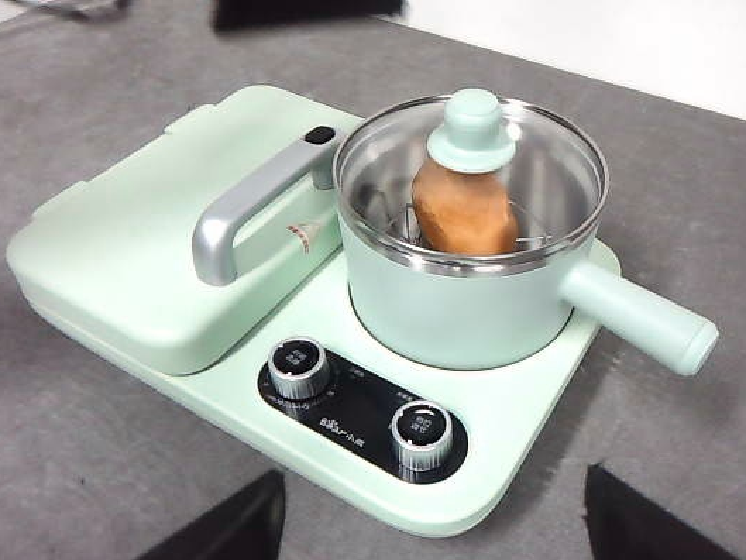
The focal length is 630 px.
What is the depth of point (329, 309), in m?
0.415
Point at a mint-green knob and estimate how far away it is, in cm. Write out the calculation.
Location: (473, 144)
Edges: (471, 89), (471, 172)
Size in pixels = 172 - 89 = 83 px
Real size ~ 4.2 cm
Distance from the camera = focal length * real size / size in pixels = 630 * 4.2 / 83 = 31.9 cm
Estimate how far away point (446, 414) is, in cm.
34.4
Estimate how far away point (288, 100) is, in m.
0.518
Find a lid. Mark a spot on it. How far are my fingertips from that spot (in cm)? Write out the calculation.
Where the fingertips would meet: pixel (438, 489), depth ~ 12.3 cm
Lid: pixel (554, 175), depth ~ 39.8 cm
Forward = object depth - fingertip depth = 39.8 - 12.3 = 27.5 cm
Right of the fingertips ~ 7.5 cm
Down from the fingertips ~ -13.1 cm
Distance = sqrt(forward**2 + right**2 + down**2) = sqrt(27.5**2 + 7.5**2 + (-13.1)**2) = 31.4 cm
